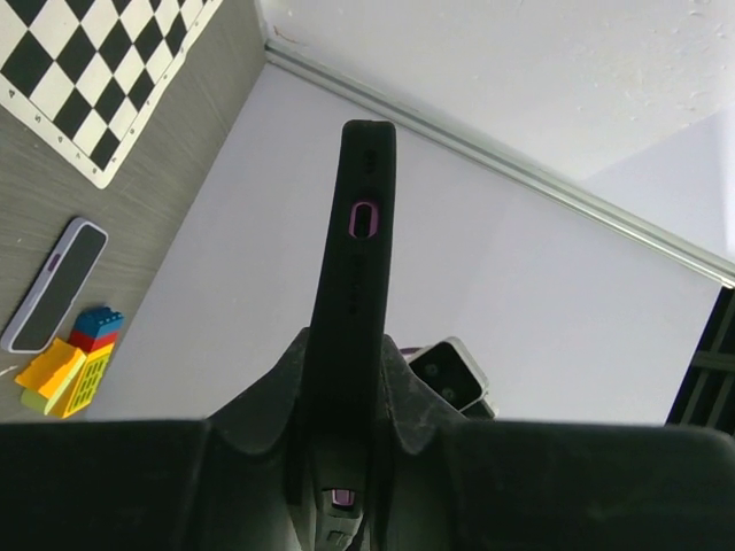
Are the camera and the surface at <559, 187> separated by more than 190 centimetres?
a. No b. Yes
a. No
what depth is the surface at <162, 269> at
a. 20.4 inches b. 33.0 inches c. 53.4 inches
b. 33.0 inches
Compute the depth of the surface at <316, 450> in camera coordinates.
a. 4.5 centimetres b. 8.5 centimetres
b. 8.5 centimetres
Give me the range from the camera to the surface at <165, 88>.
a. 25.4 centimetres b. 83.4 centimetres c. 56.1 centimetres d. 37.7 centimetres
c. 56.1 centimetres
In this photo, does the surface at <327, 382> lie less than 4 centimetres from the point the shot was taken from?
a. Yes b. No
b. No
